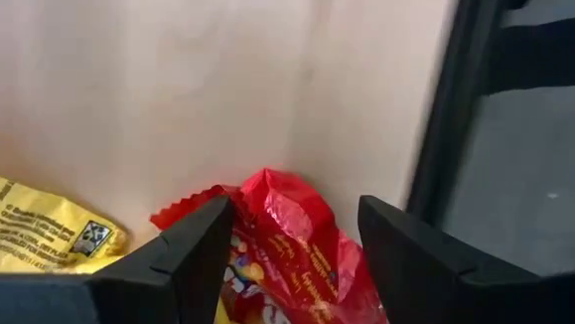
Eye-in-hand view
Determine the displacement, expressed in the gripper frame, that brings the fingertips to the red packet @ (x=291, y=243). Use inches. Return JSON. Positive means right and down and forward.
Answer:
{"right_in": -0.1, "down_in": 0.2, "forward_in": -0.4}
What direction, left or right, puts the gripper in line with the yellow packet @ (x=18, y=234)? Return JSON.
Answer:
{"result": "left"}
